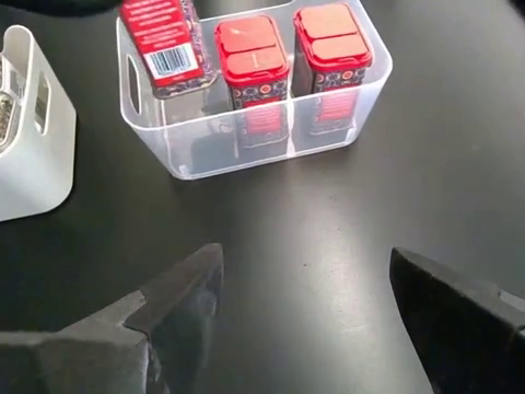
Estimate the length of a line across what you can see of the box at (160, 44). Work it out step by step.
Physical size ≈ 4.6 cm
Edges: (138, 51), (201, 32)
Size in the image = √((201 − 138)² + (51 − 32)²) = 66 px
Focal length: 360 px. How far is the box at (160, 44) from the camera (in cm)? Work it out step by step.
Depth = focal length × physical size ÷ size in the image = 360 × 4.6 ÷ 66 = 25.1 cm
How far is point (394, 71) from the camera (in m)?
0.349
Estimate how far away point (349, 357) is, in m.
0.235
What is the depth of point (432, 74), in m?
0.344
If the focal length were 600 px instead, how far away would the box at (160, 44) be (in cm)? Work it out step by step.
Depth = focal length × physical size ÷ size in the image = 600 × 4.6 ÷ 66 = 41.8 cm
